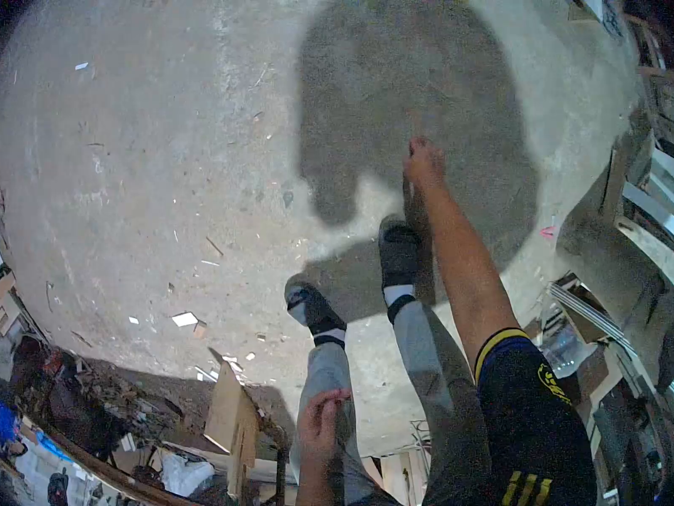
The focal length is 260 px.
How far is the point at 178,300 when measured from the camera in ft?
2.614

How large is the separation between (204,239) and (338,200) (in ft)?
1.310

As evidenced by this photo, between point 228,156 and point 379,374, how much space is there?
41.93 inches

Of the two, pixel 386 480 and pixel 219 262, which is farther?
pixel 386 480

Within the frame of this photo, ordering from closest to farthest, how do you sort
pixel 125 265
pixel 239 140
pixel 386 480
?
pixel 239 140
pixel 125 265
pixel 386 480

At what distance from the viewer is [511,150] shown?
586 millimetres

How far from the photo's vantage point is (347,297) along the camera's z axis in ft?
2.598

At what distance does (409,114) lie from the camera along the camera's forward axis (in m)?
0.536

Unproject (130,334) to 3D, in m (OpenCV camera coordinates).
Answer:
(-0.971, 0.372, 0.885)

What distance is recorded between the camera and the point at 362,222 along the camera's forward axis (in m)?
0.676

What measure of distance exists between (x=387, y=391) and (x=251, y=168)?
121.5 cm

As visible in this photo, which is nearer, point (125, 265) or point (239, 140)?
point (239, 140)

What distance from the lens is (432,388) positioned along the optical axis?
43.7cm

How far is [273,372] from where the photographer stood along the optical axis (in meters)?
1.029

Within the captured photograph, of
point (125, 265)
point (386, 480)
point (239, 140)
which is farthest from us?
point (386, 480)

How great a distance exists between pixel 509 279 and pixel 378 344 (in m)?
0.571

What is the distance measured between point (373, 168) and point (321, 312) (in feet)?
1.505

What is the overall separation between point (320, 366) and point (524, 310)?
0.949 meters

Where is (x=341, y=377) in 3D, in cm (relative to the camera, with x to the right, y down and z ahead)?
(1.2, 34.8, 66.6)

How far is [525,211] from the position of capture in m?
0.676

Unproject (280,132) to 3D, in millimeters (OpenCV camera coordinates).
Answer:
(-131, -286, 556)

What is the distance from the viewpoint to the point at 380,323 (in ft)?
2.888

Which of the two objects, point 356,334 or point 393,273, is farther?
point 356,334
